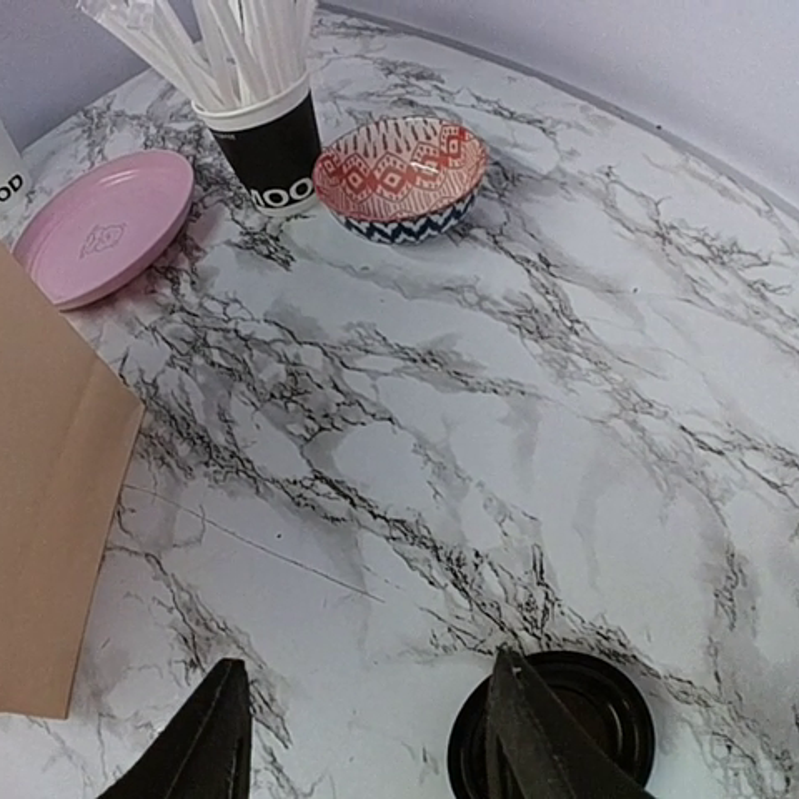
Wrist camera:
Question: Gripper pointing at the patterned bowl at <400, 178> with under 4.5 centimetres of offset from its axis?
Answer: No

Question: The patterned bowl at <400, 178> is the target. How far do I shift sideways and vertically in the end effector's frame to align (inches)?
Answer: right 1.1 and up 2.1

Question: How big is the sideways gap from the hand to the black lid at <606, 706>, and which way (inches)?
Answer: right 4.1

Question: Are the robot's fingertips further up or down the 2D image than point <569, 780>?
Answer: Up

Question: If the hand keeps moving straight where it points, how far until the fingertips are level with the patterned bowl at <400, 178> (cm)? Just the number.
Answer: 37.9

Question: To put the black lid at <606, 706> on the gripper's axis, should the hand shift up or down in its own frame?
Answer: down

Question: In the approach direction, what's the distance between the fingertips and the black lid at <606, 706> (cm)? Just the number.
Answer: 6.7

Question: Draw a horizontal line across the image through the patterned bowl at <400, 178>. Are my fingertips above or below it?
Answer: Below

